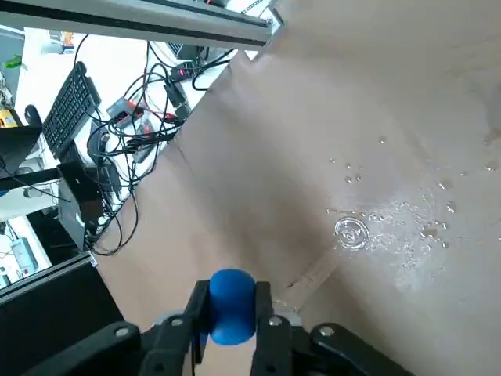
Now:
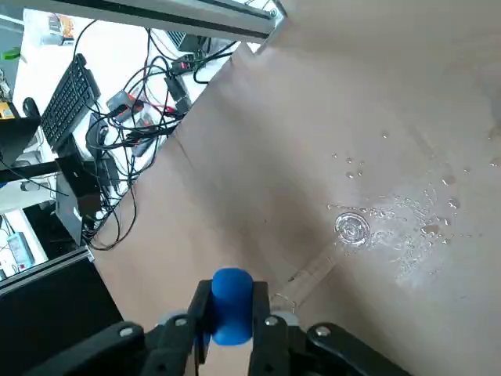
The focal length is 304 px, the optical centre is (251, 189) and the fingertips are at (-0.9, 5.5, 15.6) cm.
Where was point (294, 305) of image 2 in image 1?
[293, 311]
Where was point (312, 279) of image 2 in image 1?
[312, 284]
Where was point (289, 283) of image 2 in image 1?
[288, 290]
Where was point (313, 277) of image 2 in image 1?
[313, 282]
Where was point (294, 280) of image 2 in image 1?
[293, 286]
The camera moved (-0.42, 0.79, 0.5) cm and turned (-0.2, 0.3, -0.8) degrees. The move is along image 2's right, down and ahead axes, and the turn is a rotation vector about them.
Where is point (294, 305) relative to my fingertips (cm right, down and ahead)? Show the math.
Same point in image 1: (293, 311)
Lens distortion: small
With the camera's turn undone = (293, 311) rotated by (0.2, -0.3, 0.8) degrees = (290, 310)
Parallax in y = 310 − 305 = 5 px, too small to triangulate
Depth ≈ 34.8 cm
Right of the camera = (x − centre x) × depth / focal length = (294 − 251) × 34.8 / 304 = 4.9 cm
Down from the camera = (y − centre y) × depth / focal length = (305 − 189) × 34.8 / 304 = 13.3 cm
From the fingertips = (right, down, depth) − fingertips = (4.9, 13.3, 34.8) − (-0.9, 5.5, 15.6) = (5.8, 7.8, 19.2) cm
Between the fingers? no
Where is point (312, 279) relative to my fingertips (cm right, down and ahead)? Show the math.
Same point in image 1: (312, 284)
Lens distortion: small
With the camera's turn undone = (312, 284) rotated by (0.2, -0.3, 0.8) degrees = (309, 284)
Parallax in y = 284 − 279 = 5 px, too small to triangulate
Depth ≈ 39.0 cm
Right of the camera = (x − centre x) × depth / focal length = (312 − 251) × 39.0 / 304 = 7.8 cm
Down from the camera = (y − centre y) × depth / focal length = (279 − 189) × 39.0 / 304 = 11.5 cm
From the fingertips = (right, down, depth) − fingertips = (7.8, 11.5, 39.0) − (-0.9, 5.5, 15.6) = (8.7, 6.0, 23.4) cm
Between the fingers? no
